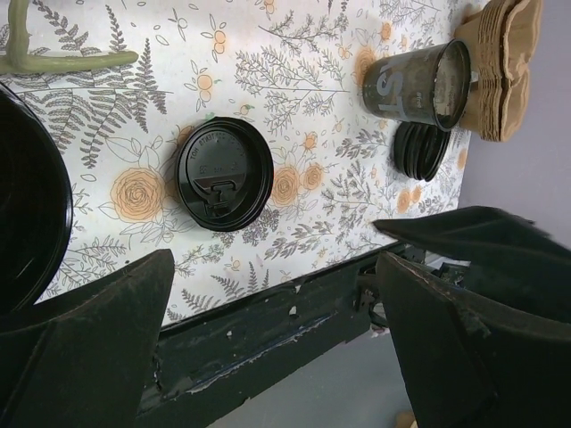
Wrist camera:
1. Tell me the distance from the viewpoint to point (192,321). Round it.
13 in
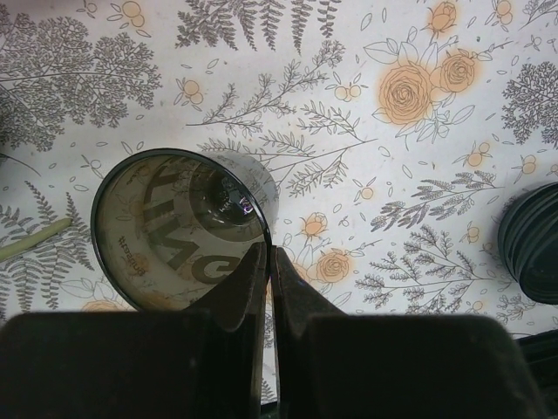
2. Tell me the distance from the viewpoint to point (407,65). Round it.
10 in
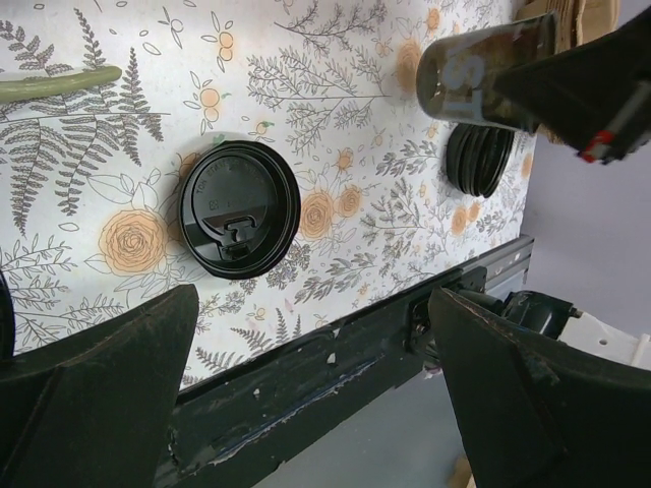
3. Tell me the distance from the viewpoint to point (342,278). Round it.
15 in
